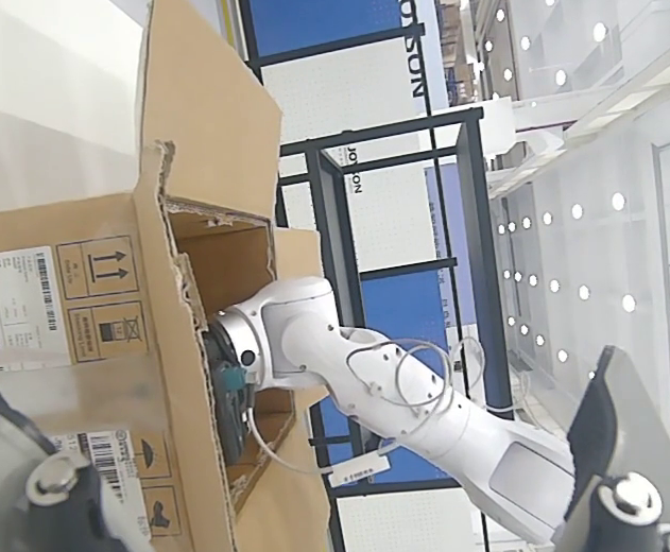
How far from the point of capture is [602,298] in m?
5.560

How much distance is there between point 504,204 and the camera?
6.582m

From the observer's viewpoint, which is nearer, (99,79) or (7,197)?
(7,197)

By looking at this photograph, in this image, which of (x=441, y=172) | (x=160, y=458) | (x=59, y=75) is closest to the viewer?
(x=160, y=458)

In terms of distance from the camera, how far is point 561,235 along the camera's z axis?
20.085 feet

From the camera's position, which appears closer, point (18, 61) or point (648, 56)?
point (18, 61)

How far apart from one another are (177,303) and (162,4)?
162 millimetres

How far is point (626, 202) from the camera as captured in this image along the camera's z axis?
5113mm

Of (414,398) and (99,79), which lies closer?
(414,398)

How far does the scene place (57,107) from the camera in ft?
1.608

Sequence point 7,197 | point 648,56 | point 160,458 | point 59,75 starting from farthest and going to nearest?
1. point 648,56
2. point 59,75
3. point 7,197
4. point 160,458

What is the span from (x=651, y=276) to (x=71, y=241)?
18.166ft

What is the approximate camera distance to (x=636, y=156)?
16.146ft

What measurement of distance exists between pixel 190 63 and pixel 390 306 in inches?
116.51

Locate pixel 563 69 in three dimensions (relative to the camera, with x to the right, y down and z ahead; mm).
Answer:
(2362, -2137, 5350)

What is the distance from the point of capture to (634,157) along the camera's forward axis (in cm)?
494.8

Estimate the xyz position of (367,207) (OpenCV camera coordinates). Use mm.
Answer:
(207, -424, 3249)

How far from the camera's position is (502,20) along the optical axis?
5.631 meters

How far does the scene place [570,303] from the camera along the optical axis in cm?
603.8

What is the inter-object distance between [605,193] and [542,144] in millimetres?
906

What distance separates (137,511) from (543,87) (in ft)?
20.066

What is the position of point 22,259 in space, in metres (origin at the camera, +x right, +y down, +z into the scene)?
(-0.184, -0.010, 0.305)

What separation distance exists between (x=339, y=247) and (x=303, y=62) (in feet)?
7.490
